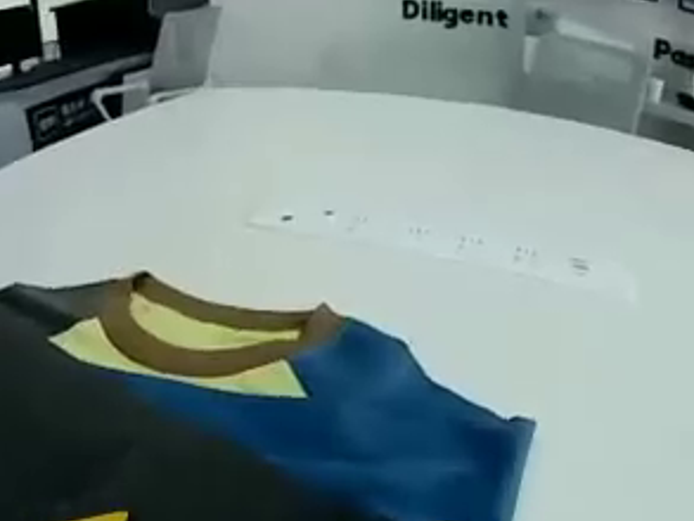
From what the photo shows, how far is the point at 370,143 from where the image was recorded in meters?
0.602

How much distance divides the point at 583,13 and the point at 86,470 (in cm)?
262.2

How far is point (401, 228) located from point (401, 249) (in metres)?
0.035

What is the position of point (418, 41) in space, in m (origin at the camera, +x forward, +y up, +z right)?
(2.362, 1.110, 0.388)

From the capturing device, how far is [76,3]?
2.909 m

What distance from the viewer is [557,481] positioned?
180mm

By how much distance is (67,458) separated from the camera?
171 mm

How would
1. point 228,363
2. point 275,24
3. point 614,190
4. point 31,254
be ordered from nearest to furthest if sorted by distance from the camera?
1. point 228,363
2. point 31,254
3. point 614,190
4. point 275,24

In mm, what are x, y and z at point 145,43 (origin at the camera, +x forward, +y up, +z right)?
(2519, 1275, -1105)

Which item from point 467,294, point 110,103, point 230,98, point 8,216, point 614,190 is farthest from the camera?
point 110,103

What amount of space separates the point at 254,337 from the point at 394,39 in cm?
245.1

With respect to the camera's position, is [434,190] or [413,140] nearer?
[434,190]

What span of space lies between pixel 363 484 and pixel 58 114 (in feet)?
7.301

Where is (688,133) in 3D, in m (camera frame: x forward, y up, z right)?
(1.814, 0.586, 1.545)

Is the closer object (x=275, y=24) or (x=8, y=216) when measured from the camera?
(x=8, y=216)

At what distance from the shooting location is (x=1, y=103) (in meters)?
1.669

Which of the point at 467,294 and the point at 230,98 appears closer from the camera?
the point at 467,294

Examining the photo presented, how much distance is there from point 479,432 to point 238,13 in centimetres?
273.3

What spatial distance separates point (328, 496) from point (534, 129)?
0.703 meters

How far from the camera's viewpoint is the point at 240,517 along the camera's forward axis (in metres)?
0.155

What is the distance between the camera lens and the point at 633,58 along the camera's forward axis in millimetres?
1450

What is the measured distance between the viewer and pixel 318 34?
2.440 meters

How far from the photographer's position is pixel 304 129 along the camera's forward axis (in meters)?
0.659
